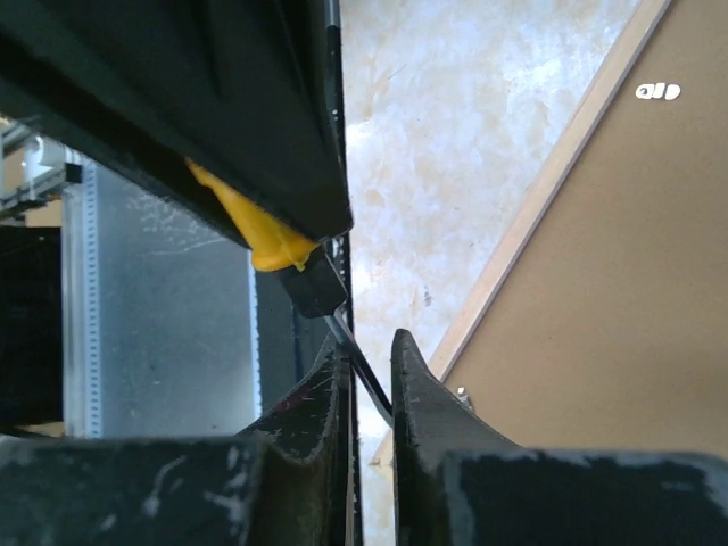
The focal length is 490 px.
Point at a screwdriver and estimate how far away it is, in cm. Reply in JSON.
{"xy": [291, 256], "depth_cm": 10.5}
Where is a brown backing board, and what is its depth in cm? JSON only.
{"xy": [672, 336], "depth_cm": 28.6}
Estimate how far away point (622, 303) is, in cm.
30.3
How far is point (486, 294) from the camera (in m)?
0.353
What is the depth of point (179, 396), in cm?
58.3
